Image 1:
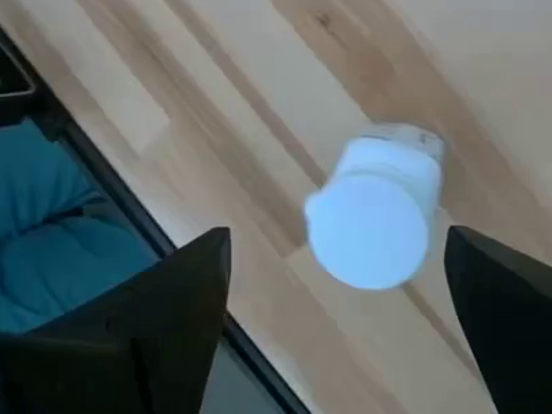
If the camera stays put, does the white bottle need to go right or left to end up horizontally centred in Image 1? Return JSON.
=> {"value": "left"}
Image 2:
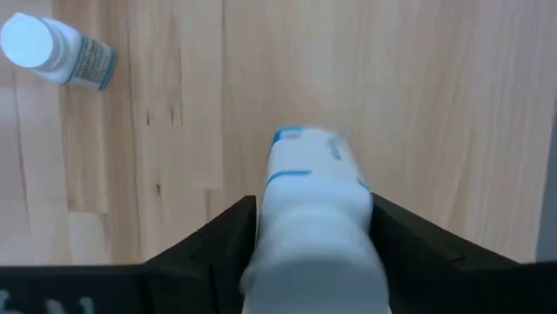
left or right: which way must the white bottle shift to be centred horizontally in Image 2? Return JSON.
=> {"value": "right"}
